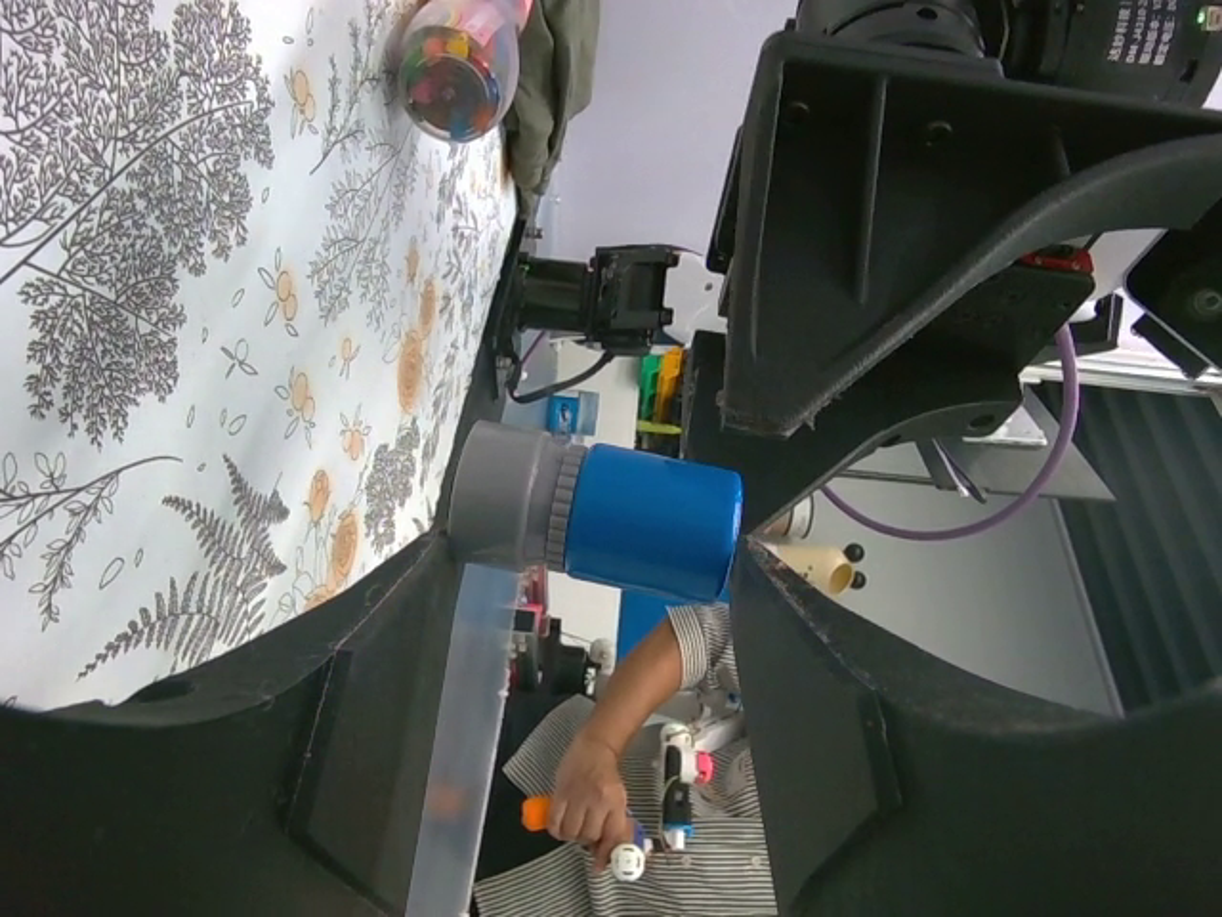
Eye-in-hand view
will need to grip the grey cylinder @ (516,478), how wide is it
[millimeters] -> It measures about 22 millimeters.
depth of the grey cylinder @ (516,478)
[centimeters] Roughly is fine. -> Maybe 14 centimeters.
